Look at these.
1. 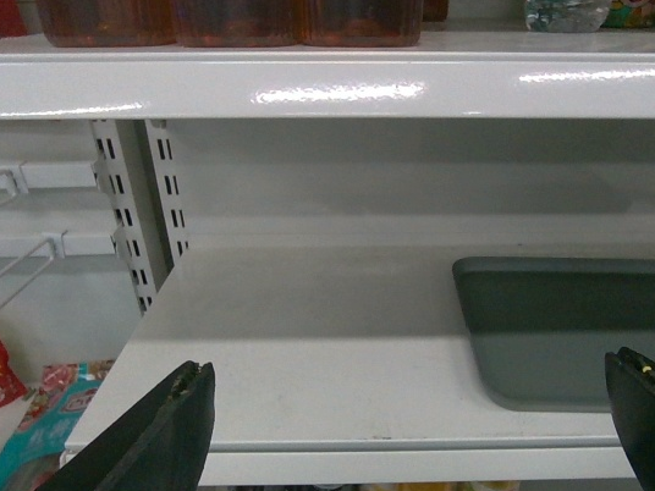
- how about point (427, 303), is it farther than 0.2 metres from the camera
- yes
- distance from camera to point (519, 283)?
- Close to 0.607 metres.
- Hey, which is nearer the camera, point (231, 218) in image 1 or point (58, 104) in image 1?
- Should be point (58, 104) in image 1.
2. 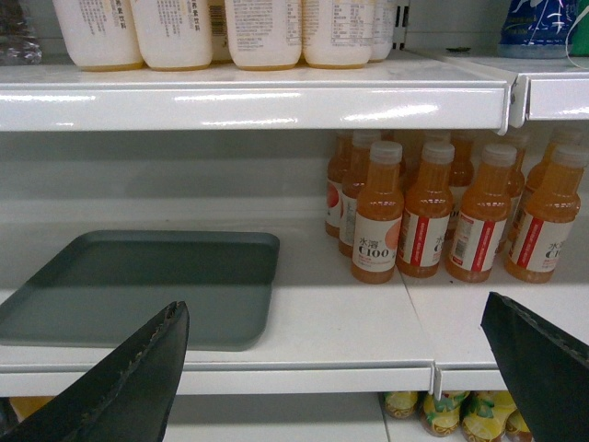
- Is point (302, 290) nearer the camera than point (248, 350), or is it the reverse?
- That would be point (248, 350).
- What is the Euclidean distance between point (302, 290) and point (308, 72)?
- Somewhere around 0.300 metres.
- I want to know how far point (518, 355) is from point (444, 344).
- About 0.374 metres apart.
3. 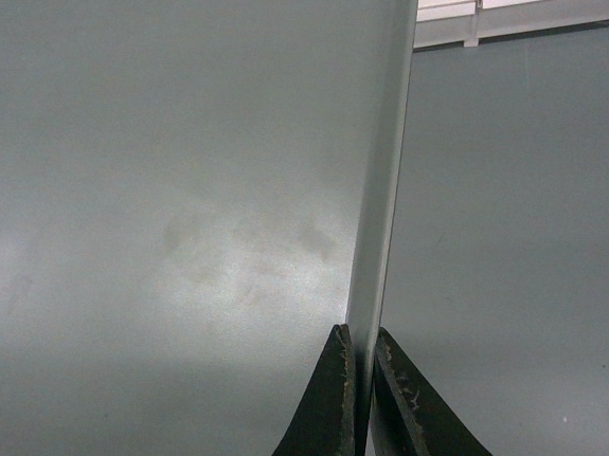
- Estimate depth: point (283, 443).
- 0.063 metres or so.
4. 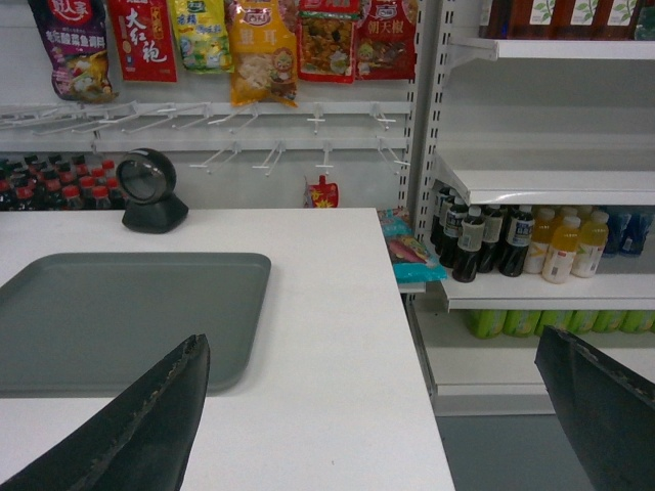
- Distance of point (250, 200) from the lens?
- It's about 1.238 metres away.
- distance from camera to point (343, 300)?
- The depth is 0.543 metres.
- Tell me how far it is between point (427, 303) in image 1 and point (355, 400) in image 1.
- Best guess: 0.161 metres.
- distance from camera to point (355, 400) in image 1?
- The depth is 0.422 metres.
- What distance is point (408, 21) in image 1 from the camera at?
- Maybe 0.265 metres.
